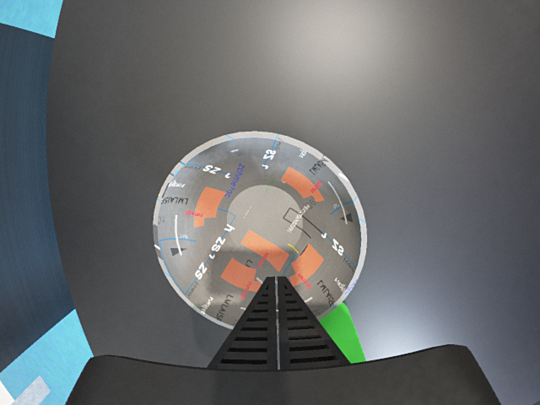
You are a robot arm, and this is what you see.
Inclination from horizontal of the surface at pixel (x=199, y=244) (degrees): 51
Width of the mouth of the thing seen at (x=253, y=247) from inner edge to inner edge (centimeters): 10.8
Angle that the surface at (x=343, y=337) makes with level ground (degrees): 87
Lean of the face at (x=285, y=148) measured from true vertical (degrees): 24
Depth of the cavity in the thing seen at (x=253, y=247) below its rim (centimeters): 4.2
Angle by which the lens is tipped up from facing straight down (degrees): 14
